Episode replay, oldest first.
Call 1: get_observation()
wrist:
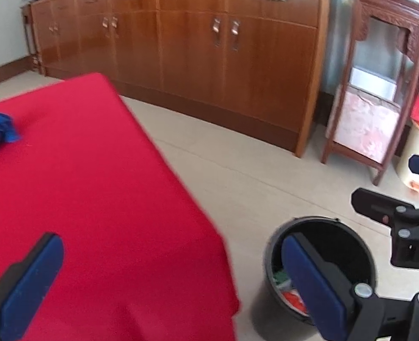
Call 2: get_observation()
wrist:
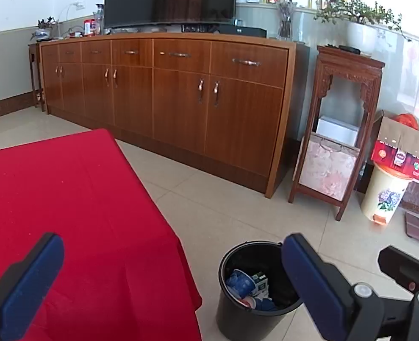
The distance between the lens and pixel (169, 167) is 151.7 centimetres.
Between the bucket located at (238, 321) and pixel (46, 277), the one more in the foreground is pixel (46, 277).
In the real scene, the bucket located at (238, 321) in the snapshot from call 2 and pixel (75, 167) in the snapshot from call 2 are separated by 55.3 centimetres, point to point.
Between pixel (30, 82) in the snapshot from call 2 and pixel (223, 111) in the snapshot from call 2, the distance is 251.2 centimetres.
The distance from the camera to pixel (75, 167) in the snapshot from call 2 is 54.5 centimetres.
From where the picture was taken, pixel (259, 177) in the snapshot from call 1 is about 99.7 centimetres away.
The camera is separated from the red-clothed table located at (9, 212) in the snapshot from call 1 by 20.0 centimetres.
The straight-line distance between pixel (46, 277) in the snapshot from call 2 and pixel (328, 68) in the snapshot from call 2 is 115.6 centimetres.
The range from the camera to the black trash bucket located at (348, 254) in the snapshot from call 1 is 49.8 centimetres.
